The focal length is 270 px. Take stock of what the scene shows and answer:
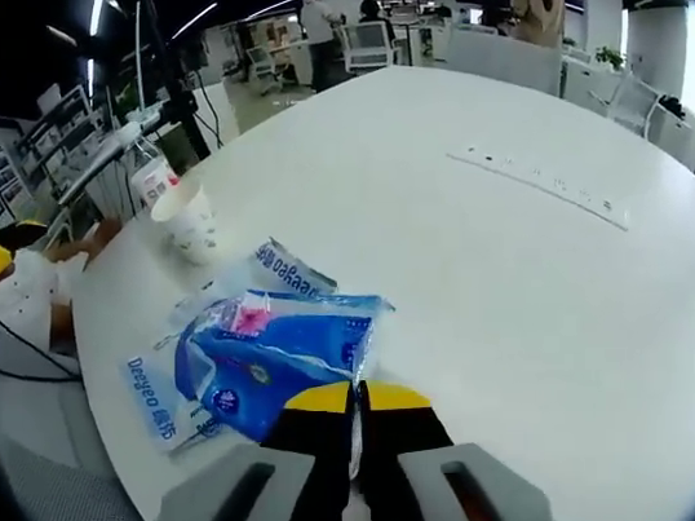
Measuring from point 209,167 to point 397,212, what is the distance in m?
0.398

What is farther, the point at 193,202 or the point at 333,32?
the point at 333,32

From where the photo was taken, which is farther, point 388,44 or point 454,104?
point 388,44

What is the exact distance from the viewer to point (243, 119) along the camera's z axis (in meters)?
3.120

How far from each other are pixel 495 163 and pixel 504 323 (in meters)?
0.250

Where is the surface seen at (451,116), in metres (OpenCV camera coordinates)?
(0.201, -0.278, 0.452)

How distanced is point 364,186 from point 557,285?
0.248 m

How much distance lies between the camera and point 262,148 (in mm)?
476

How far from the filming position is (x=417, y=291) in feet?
0.748

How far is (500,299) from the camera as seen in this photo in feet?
0.679

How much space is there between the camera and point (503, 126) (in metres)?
0.411

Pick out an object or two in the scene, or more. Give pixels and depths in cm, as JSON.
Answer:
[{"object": "blue tissue packet", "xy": [279, 344], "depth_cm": 15.1}, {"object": "pouch", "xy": [182, 383], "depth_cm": 19.1}]

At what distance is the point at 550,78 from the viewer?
0.589 m

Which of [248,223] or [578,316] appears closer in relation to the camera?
[578,316]

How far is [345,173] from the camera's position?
36.1 cm

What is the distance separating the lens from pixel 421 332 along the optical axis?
0.203 meters

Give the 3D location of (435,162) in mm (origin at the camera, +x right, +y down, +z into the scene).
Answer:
(123, -136, 350)

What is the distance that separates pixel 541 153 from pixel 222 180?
53.9cm
